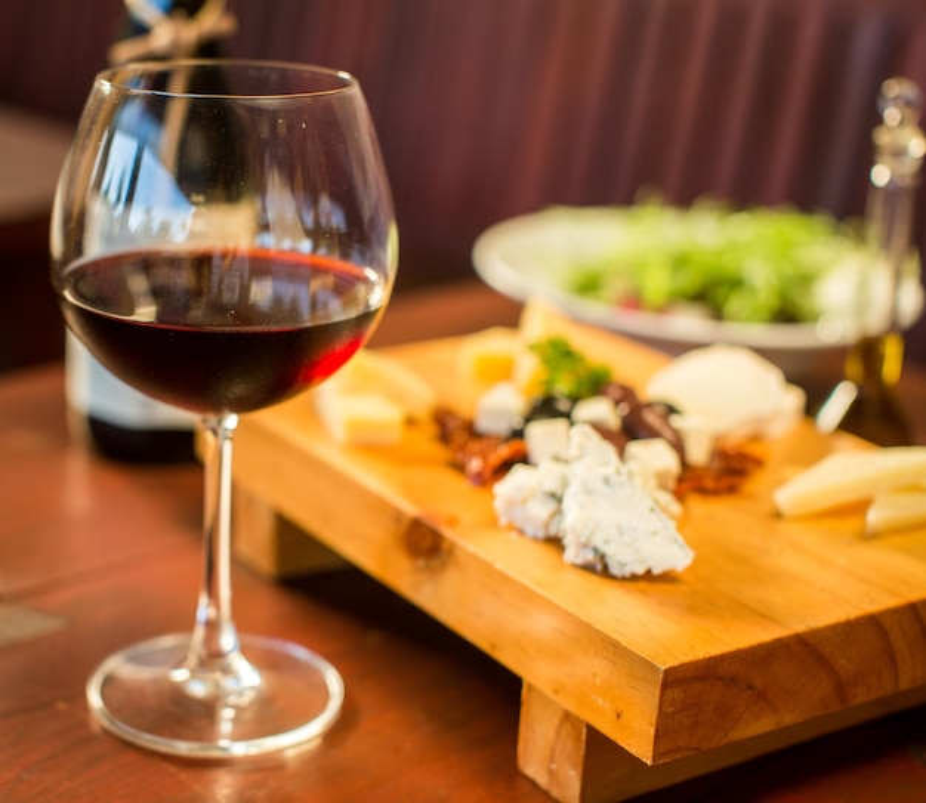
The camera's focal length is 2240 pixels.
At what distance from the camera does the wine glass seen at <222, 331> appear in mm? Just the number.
720
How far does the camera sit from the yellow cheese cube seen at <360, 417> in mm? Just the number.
841
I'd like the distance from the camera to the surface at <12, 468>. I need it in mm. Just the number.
957
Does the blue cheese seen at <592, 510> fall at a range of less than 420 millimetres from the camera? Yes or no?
No
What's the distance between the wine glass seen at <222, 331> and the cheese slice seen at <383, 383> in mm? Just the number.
169
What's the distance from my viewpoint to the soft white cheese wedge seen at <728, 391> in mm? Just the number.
889
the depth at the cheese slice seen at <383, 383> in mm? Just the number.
882
